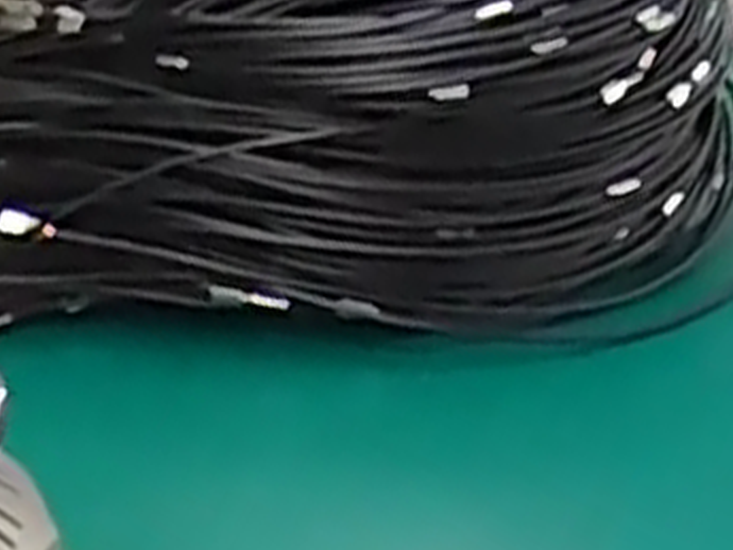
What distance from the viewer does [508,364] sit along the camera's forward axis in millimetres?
682

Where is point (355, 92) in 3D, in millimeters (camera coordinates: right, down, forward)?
(-5, -79, 690)

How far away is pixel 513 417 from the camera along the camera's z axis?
2.140ft

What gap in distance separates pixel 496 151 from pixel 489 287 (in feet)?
0.19

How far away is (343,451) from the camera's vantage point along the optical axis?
626 mm

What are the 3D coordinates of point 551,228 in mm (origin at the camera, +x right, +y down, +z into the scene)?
(82, -21, 712)

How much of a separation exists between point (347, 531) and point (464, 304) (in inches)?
5.83

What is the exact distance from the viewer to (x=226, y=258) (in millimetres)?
694

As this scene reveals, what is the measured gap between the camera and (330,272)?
2.281ft

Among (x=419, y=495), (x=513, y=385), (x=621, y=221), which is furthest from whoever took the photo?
(x=621, y=221)

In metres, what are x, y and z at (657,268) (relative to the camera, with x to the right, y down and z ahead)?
(0.138, -0.003, 0.769)

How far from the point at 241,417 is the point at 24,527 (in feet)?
0.82

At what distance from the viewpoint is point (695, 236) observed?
811mm

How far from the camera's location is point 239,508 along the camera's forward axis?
1.950ft

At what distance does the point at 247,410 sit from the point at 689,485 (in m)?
0.18

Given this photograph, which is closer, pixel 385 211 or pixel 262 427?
pixel 262 427

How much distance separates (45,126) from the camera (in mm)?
725

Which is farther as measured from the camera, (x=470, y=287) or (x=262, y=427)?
(x=470, y=287)

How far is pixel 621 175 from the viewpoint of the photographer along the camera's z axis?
0.73 m

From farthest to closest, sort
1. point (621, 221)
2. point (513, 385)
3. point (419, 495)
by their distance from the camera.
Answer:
point (621, 221) > point (513, 385) > point (419, 495)

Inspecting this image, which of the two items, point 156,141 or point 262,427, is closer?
point 262,427

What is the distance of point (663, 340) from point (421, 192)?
0.12m

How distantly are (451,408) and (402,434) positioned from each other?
0.091 ft
